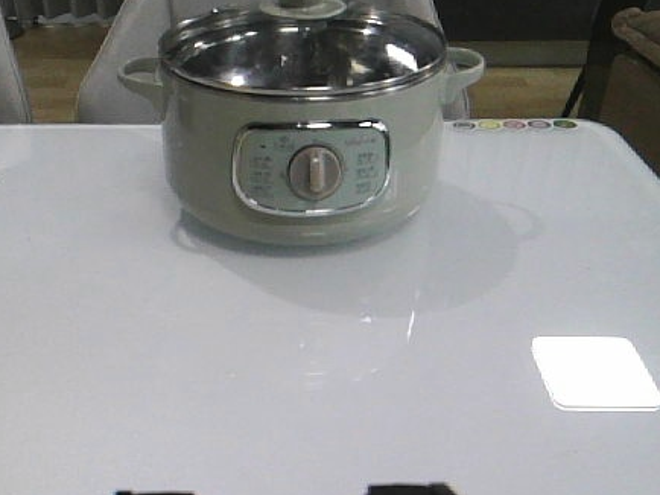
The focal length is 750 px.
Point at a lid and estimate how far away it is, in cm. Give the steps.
Position in the image: (204, 51)
Opposite edges: (162, 58), (446, 45)
Size in pixels = √((446 − 162)² + (58 − 45)²) = 284 px
Actual size ≈ 23.3 cm
Depth = focal length × actual size / size in pixels = 750 × 23.3 / 284 = 61.5 cm
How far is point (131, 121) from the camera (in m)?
0.931
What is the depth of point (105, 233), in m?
0.667
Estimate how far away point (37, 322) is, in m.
0.561
